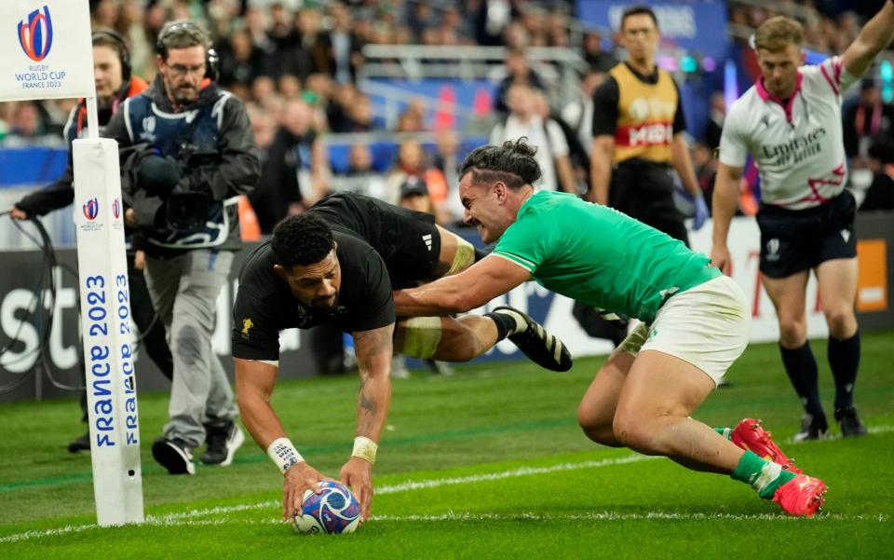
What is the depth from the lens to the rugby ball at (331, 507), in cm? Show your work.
Edges: (294, 517), (361, 517)
True span parallel to the image plane ≈ 29.5 cm
Apparent span = 361 - 294 = 67 px
Focal length ≈ 2870 px
Distance = focal length * true span / apparent span = 2870 * 29.5 / 67 = 1263.7 cm
